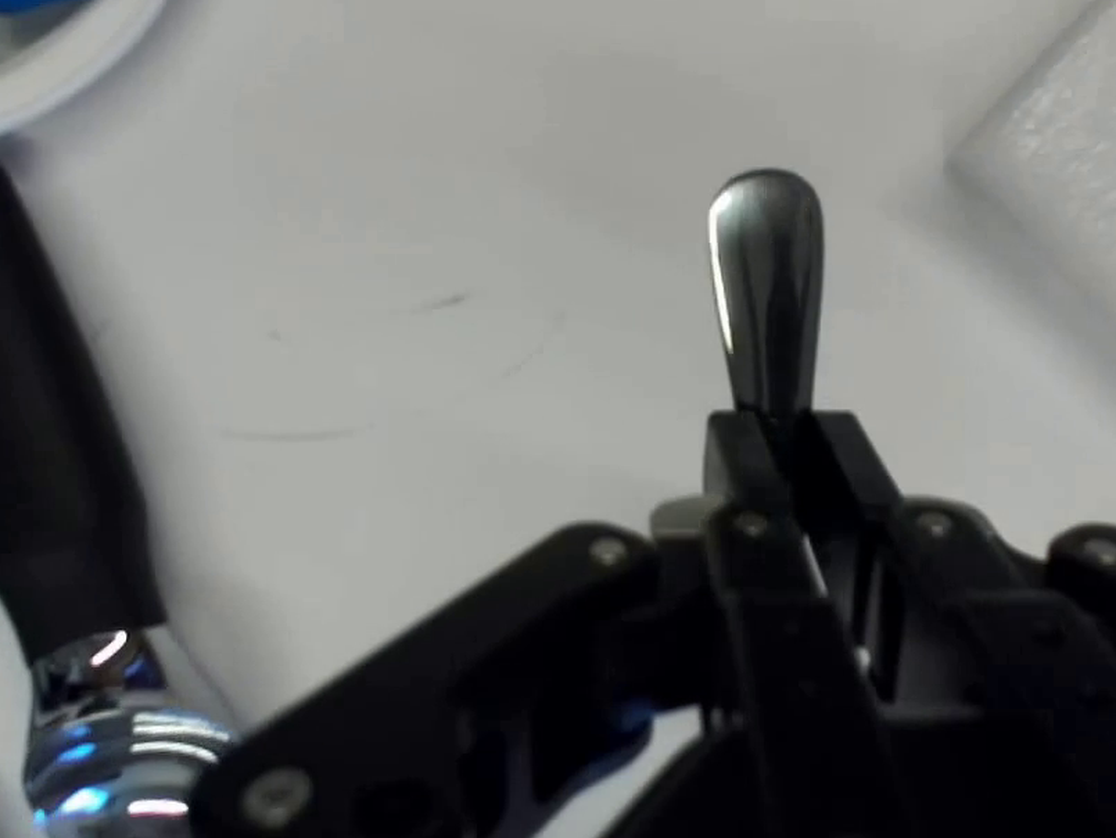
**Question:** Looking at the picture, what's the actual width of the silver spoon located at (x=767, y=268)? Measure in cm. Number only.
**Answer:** 1.8

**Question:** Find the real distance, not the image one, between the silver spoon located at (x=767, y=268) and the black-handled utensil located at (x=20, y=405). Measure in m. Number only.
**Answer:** 0.167

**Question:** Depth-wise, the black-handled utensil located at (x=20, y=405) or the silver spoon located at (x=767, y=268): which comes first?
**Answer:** silver spoon

